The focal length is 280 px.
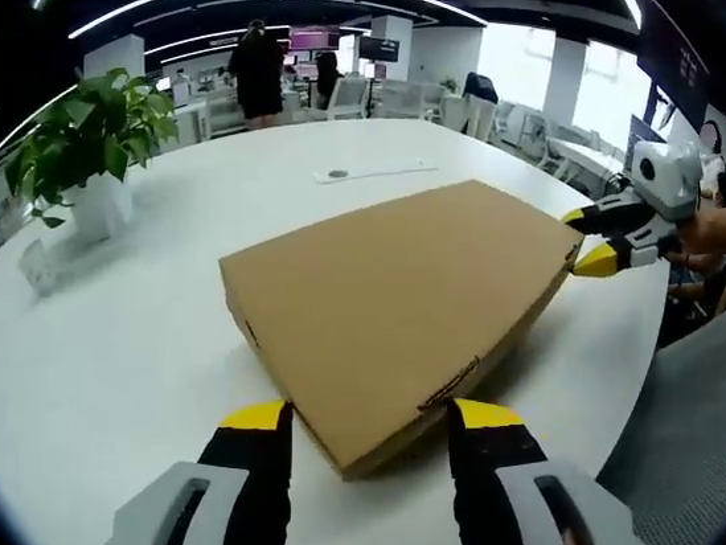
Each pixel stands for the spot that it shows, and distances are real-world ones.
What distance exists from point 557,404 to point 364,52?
4.05 metres

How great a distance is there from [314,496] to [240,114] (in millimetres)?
3210

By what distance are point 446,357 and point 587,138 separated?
484.0 cm

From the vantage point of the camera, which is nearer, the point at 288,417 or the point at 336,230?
the point at 288,417

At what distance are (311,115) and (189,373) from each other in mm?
2844

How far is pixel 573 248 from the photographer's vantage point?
19.8 centimetres

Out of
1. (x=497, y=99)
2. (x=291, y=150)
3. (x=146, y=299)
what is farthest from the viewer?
(x=497, y=99)

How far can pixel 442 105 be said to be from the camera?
11.258ft

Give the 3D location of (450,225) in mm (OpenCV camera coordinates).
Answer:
(64, -35, 198)

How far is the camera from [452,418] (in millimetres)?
98

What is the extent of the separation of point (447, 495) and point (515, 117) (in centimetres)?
536.6

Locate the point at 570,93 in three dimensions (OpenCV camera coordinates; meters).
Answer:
(3.477, -3.101, 3.003)

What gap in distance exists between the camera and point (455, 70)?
462.1cm

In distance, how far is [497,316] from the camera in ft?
0.43

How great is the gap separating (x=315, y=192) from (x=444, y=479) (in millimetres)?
444

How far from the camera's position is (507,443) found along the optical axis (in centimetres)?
6.9

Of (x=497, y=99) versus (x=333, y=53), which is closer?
(x=333, y=53)

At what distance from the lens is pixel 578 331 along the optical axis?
25.1 cm

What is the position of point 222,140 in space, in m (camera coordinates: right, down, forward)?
(-0.485, -0.455, 0.801)

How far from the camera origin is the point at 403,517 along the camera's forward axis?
129mm

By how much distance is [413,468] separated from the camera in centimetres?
15.7

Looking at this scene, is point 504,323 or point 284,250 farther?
point 284,250

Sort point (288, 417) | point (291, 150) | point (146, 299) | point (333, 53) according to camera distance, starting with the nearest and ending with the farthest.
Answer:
point (288, 417) → point (146, 299) → point (291, 150) → point (333, 53)
